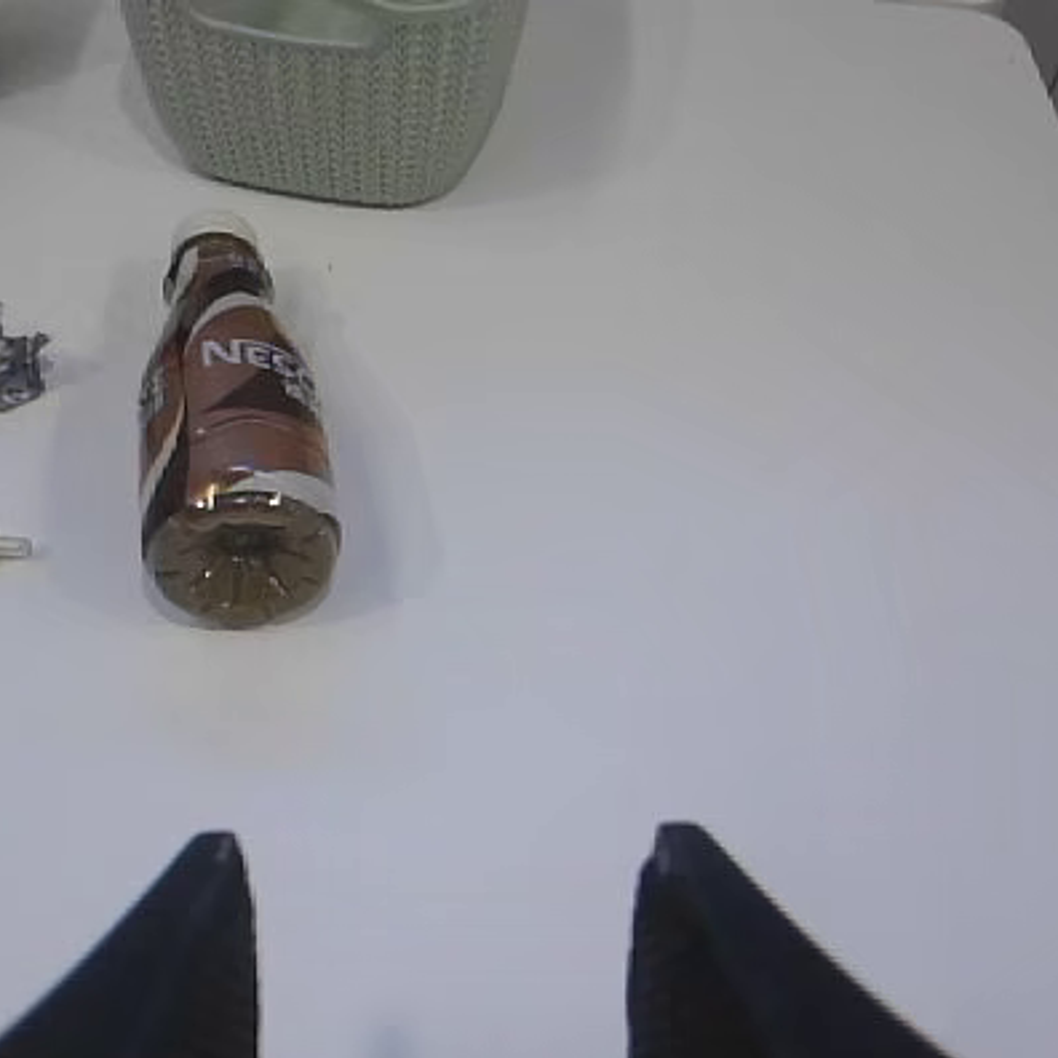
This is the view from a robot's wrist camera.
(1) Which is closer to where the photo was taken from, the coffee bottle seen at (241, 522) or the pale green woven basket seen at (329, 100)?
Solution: the coffee bottle
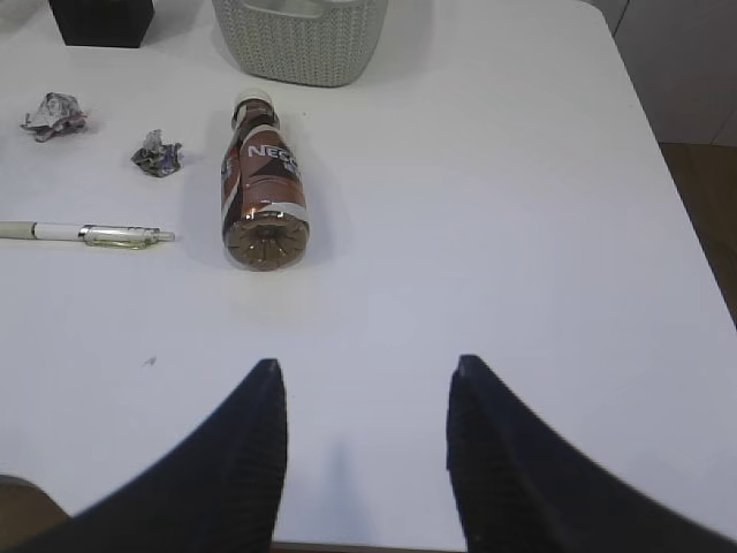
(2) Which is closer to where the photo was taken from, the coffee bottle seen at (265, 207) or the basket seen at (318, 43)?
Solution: the coffee bottle
